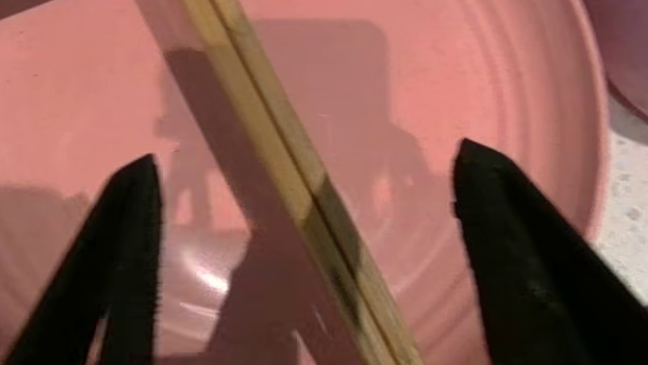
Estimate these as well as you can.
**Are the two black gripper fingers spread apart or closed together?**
The gripper fingers are spread apart.

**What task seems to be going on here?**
picking up or placing chopsticks

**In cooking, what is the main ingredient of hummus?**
chickpeas

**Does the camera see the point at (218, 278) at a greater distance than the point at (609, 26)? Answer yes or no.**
No.

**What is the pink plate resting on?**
The pink plate is resting on a pale speckled surface.

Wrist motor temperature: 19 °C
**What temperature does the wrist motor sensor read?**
The wrist motor sensor reads 19 °C.

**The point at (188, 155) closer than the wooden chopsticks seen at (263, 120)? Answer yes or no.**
No.

